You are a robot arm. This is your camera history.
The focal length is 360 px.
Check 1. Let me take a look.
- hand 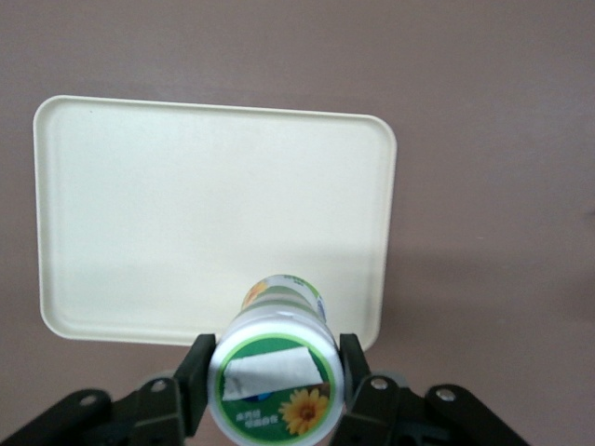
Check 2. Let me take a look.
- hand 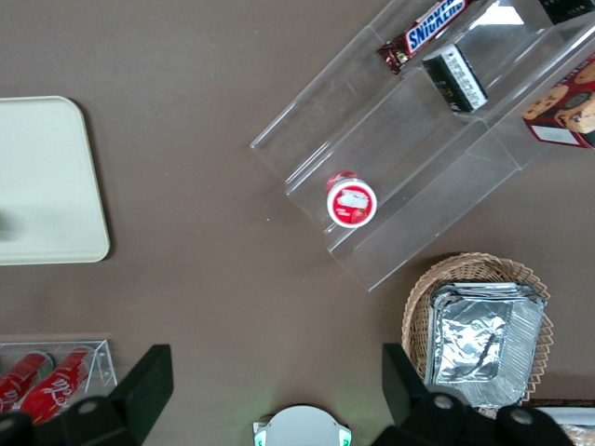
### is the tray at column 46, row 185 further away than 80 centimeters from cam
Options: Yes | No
No

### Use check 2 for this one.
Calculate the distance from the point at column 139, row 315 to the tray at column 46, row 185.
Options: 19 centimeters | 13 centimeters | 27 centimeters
27 centimeters

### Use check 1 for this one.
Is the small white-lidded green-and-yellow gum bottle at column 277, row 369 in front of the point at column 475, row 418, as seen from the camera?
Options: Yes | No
No

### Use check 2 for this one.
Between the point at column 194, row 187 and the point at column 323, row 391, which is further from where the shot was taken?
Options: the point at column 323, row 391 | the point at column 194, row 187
the point at column 323, row 391

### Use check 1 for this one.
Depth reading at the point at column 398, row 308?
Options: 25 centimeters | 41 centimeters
41 centimeters

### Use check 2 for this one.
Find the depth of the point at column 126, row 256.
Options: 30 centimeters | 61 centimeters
61 centimeters

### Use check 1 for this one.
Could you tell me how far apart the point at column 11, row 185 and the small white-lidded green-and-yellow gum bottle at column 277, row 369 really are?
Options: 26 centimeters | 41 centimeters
41 centimeters

